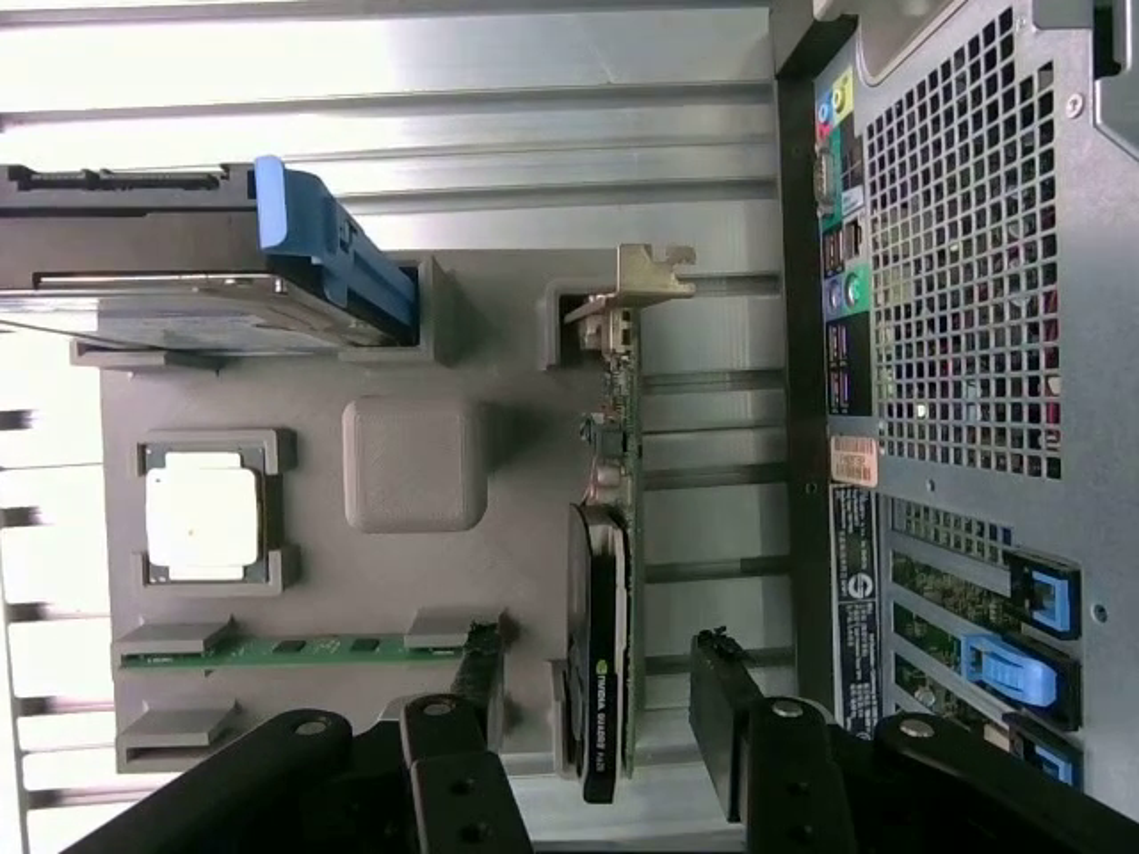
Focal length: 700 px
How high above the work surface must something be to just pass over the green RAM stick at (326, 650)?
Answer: Its top is 3.1 centimetres up.
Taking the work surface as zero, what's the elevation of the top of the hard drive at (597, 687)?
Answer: Its top is 8.4 centimetres up.
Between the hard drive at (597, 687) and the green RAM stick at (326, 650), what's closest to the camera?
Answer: The hard drive is in front.
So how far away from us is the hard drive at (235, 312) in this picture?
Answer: Looks like 16.9 centimetres.
